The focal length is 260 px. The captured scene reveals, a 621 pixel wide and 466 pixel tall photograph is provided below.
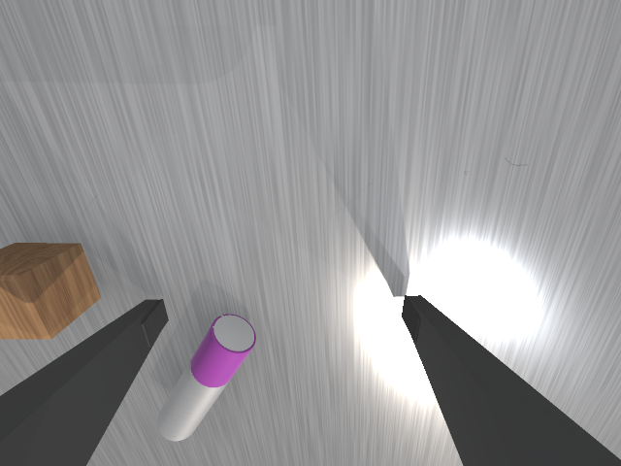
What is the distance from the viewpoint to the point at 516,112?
0.303 ft

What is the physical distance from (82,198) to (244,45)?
0.280ft

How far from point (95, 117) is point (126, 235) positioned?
4.5cm

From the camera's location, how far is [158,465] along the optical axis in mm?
176

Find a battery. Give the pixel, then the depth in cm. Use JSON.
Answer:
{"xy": [206, 376], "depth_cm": 11.4}

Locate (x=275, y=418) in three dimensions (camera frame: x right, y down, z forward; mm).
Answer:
(-21, 110, 157)

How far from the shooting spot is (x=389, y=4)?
0.08 metres

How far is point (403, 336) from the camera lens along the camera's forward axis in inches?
5.20

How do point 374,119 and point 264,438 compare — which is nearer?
point 374,119

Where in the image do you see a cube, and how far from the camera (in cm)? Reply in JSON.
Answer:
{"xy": [43, 288], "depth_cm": 9.5}

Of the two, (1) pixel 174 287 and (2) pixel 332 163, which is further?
(1) pixel 174 287

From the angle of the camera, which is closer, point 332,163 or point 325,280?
point 332,163

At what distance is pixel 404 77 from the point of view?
8.8 centimetres

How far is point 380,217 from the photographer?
0.354ft

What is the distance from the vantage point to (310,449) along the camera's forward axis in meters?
0.17

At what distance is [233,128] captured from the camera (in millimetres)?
95

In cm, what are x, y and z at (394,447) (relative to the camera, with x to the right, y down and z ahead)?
(5.3, 13.6, 16.8)

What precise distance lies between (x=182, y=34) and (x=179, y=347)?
0.13m

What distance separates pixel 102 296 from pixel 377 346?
0.14 meters
